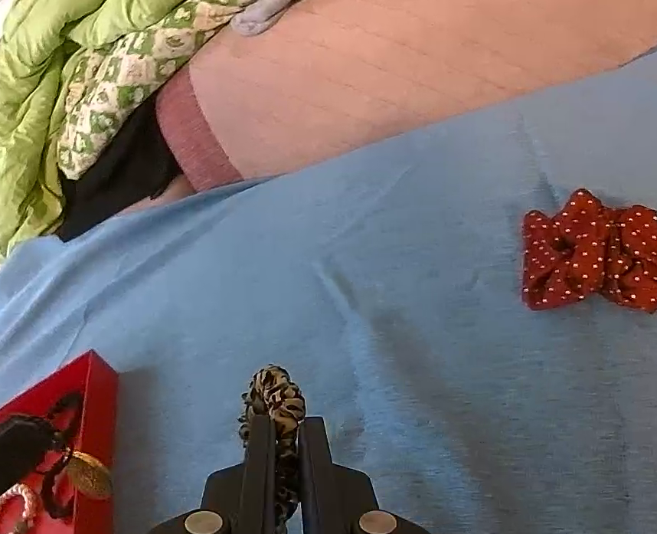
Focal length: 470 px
* **true distance the leopard-print fabric scrunchie seen at column 276, row 401 to point column 145, row 126:** 58.2 centimetres
* **lens-to-leopard-print fabric scrunchie seen at column 276, row 401 distance:** 13.3 centimetres
* **point column 306, row 25 distance to camera:** 47.3 centimetres
* **point column 299, row 257 z distance from camera:** 38.9 centimetres
* **farther from viewpoint point column 315, row 355 vs point column 368, row 120:** point column 368, row 120
* **closer to viewer point column 145, row 126 vs point column 64, row 501:** point column 64, row 501
